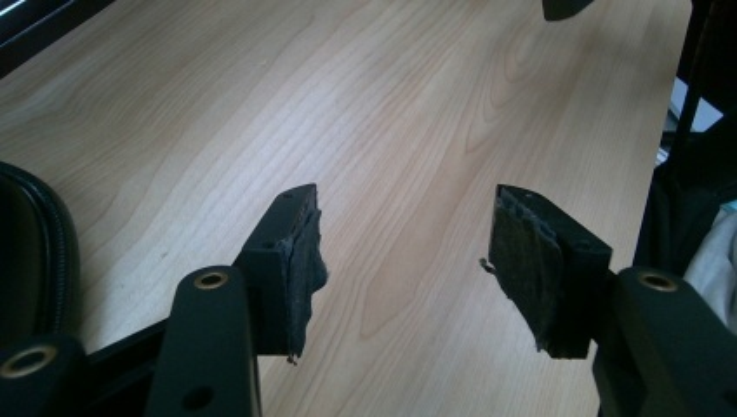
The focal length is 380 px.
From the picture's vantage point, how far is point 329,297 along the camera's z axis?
0.584 feet

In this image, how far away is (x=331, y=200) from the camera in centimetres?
19.6

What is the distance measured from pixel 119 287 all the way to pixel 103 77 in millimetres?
107

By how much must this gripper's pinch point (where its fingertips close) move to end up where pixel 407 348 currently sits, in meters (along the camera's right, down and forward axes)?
(0.009, 0.059, 0.066)

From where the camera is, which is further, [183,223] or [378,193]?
[378,193]

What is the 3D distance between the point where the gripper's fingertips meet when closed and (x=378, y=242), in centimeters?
8.2

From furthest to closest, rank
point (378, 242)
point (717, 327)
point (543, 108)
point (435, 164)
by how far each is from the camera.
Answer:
point (543, 108) > point (435, 164) > point (378, 242) > point (717, 327)

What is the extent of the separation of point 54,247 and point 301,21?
18.0cm

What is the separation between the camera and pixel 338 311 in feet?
0.579

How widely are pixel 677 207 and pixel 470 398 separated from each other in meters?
0.213

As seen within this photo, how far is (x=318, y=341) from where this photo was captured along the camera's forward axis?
170mm

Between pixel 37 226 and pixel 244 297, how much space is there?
0.112 metres

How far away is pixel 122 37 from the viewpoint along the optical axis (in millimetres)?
197

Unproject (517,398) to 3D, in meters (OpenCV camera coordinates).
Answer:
(0.073, 0.094, 0.185)

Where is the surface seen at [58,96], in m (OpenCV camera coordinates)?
(-0.147, -0.053, 0.177)

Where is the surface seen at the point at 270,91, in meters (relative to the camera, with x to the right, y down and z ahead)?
(-0.055, -0.066, 0.210)

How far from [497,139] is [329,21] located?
132 mm

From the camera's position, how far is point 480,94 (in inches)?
9.99

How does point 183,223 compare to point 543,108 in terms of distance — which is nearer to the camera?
point 183,223

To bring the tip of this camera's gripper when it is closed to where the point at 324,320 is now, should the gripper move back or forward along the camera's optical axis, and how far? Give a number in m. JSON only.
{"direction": "forward", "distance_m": 0.060}

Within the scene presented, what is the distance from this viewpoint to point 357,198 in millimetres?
201

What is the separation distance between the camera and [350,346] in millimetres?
172

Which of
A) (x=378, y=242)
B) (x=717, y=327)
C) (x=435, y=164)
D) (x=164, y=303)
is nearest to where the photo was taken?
(x=717, y=327)

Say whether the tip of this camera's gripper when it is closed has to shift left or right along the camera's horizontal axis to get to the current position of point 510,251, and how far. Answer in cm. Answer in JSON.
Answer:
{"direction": "right", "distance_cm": 2.5}

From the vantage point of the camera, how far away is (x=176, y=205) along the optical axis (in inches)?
6.85

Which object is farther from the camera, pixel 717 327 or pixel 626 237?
pixel 626 237

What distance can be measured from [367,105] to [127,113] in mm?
125
